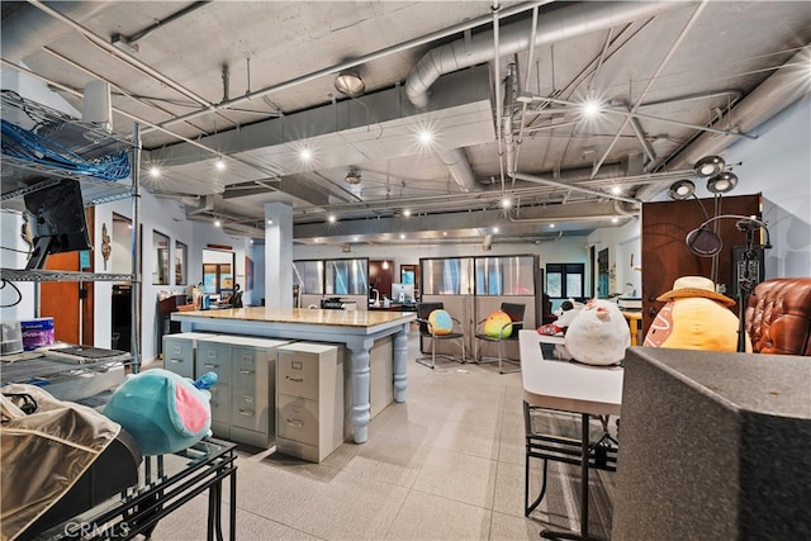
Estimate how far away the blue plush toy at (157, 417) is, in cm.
93.3
